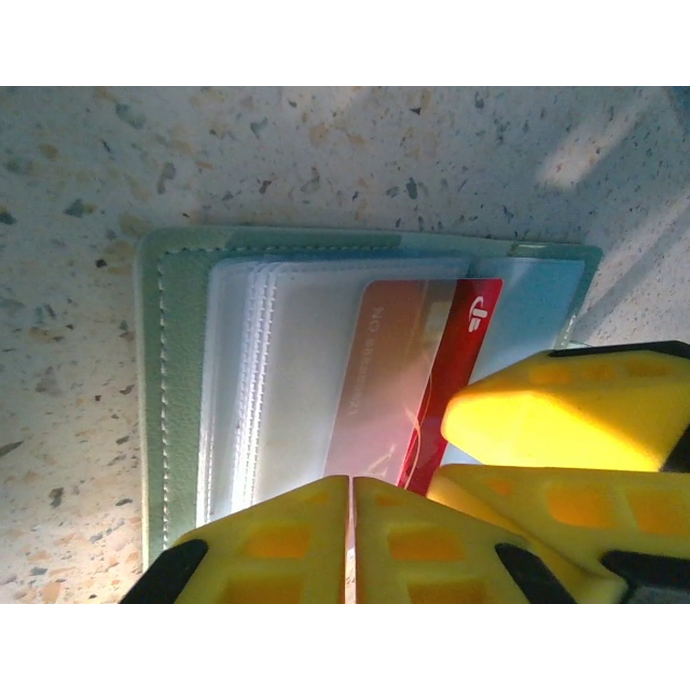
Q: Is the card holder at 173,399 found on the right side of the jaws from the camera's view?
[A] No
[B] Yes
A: [A] No
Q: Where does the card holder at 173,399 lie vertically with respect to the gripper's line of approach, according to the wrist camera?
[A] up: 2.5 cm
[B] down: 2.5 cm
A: [A] up: 2.5 cm
